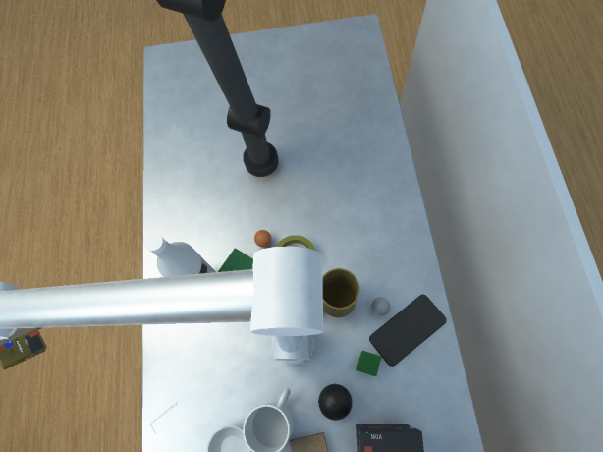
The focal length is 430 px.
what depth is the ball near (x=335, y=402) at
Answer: 82.0 cm
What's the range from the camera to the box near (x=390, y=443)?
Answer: 71.1 cm
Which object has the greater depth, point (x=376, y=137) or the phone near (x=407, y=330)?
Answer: Point (x=376, y=137)
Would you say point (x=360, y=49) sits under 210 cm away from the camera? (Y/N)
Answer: Y
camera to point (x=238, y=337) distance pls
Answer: 93.8 cm
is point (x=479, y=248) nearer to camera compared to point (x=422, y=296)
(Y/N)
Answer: N
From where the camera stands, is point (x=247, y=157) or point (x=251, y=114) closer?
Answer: Point (x=251, y=114)
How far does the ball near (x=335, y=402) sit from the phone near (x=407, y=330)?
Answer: 21.7 cm
